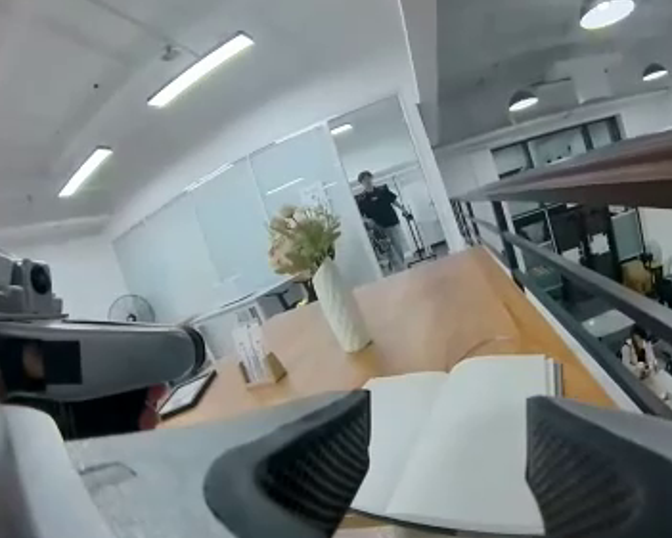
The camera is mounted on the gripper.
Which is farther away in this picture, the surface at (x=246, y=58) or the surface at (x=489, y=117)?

the surface at (x=489, y=117)

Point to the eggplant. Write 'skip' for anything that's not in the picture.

skip

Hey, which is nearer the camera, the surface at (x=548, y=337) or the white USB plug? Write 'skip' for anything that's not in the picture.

skip

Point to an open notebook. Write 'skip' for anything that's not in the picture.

(x=466, y=441)

